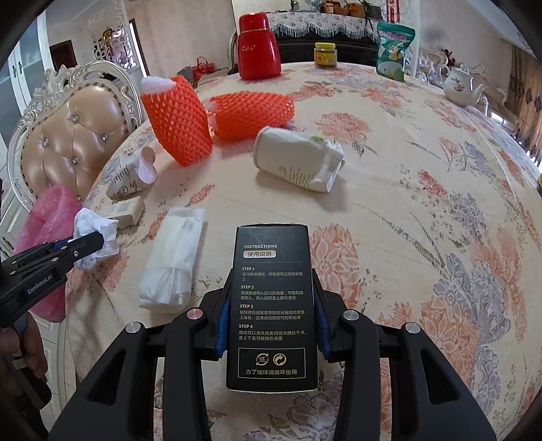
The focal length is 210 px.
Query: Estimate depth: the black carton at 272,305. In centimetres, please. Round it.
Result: Around 9 cm.
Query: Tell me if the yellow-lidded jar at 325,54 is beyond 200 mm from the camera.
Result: Yep.
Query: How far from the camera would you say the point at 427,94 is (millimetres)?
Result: 461 mm, roughly.
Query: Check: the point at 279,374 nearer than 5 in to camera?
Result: Yep.
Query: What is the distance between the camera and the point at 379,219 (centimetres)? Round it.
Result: Approximately 18 cm.
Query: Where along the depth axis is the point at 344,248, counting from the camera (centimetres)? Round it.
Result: Somewhere near 16 cm.
